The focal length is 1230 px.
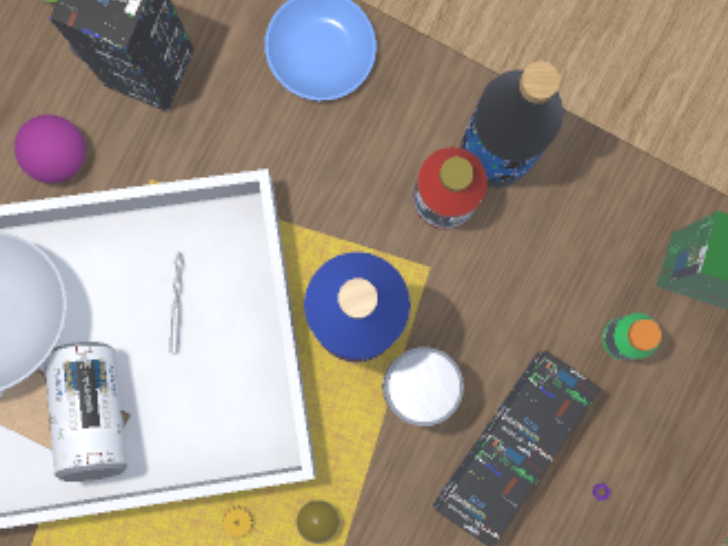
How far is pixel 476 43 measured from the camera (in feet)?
6.91

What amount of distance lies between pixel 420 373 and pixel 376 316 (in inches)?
7.11

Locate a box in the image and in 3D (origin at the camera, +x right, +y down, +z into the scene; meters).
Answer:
(123, 27), at (-0.198, -0.202, 1.047)

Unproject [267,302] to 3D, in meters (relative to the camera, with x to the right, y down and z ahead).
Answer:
(-0.097, 0.031, 1.257)

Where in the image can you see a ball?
[318, 522]

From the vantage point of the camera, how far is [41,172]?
47.85 inches

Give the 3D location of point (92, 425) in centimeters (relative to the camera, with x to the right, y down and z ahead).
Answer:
(-25.0, 14.1, 115.0)

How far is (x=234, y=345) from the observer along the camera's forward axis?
1.25m

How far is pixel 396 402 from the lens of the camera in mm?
1142

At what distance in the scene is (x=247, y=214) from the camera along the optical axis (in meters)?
1.26

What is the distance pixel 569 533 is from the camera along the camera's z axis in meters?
1.24

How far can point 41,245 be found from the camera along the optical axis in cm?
126.0

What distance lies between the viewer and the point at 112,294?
125.6 centimetres
